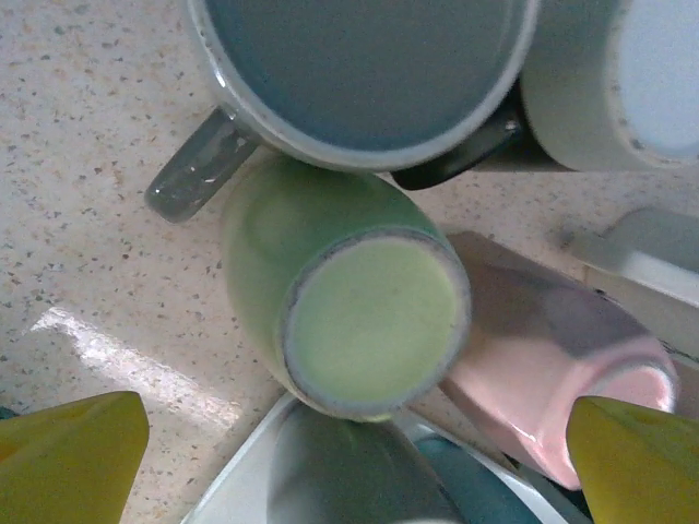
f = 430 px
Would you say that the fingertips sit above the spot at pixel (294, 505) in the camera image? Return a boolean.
True.
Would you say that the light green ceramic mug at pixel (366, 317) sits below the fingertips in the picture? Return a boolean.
False.
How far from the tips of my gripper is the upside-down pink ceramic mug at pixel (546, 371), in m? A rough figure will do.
0.08 m.
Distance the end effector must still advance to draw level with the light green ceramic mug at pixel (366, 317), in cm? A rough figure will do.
3 cm forward.
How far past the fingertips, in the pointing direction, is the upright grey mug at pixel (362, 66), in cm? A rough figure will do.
About 3 cm along the axis.
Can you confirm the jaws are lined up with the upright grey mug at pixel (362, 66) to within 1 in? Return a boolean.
False
